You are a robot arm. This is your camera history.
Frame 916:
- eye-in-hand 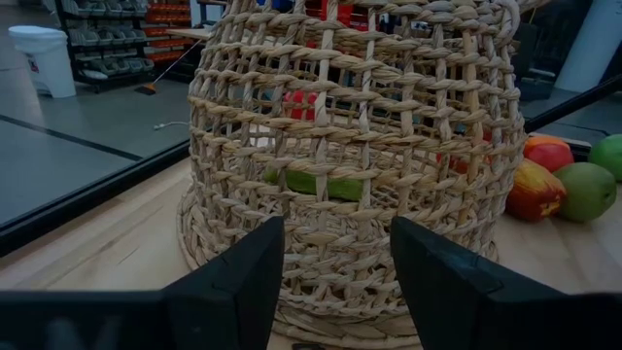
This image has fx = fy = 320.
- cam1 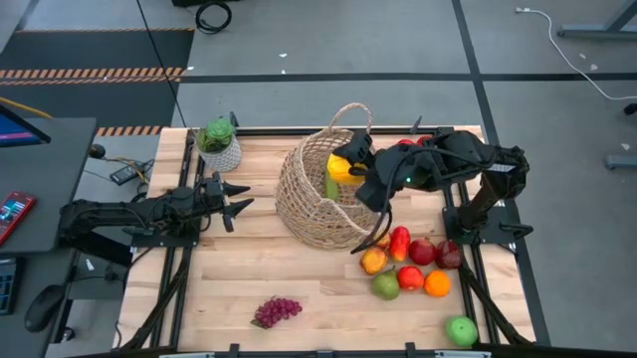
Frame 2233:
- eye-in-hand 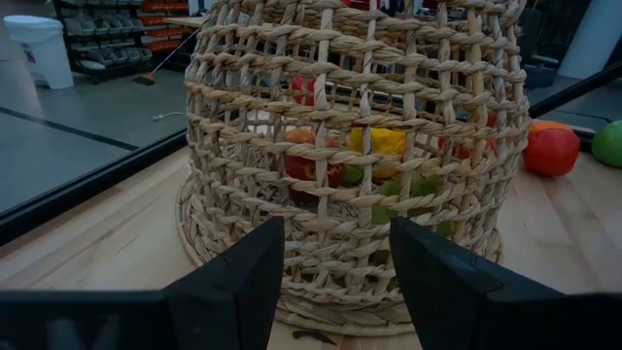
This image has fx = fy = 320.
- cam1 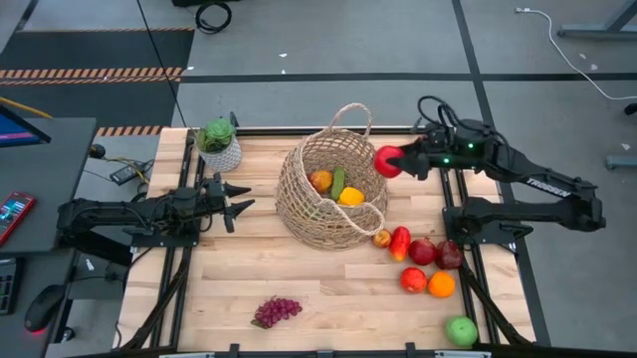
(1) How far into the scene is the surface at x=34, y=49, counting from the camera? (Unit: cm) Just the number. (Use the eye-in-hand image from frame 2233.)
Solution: 304.2
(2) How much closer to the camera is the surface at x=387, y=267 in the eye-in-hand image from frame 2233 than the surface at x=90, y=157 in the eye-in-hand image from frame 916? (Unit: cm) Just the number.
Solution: 199.6
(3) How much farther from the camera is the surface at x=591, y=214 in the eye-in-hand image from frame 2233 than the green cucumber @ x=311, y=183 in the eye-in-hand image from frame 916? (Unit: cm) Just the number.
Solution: 23.0
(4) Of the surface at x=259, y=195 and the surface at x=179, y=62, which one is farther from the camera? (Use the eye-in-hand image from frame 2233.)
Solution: surface at x=179, y=62
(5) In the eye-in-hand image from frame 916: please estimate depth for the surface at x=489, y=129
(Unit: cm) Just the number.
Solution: 21.9
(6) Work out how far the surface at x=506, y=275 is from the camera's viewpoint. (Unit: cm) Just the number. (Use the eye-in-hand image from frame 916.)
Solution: 6.6
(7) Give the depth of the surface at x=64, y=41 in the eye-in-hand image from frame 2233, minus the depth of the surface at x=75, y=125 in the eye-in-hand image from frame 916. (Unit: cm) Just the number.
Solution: 71.4
